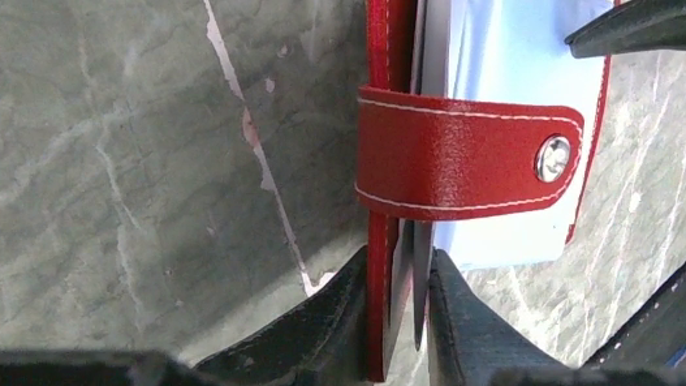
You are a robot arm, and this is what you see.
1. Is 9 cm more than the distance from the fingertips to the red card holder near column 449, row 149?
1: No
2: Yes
2
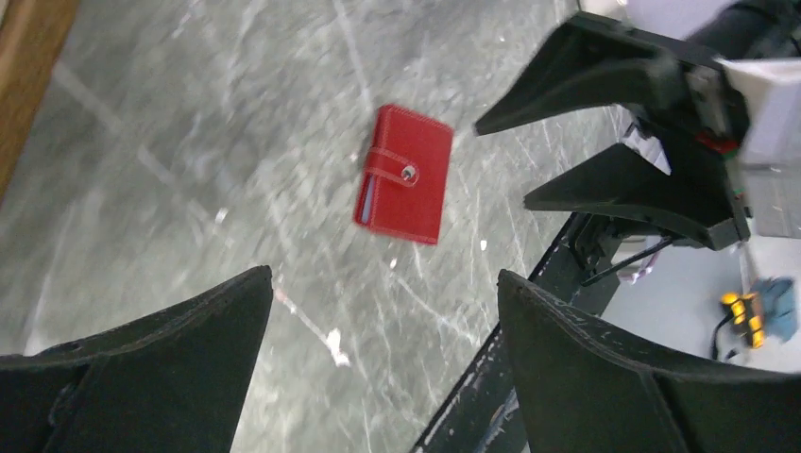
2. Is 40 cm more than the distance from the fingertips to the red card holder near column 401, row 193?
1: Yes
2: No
1
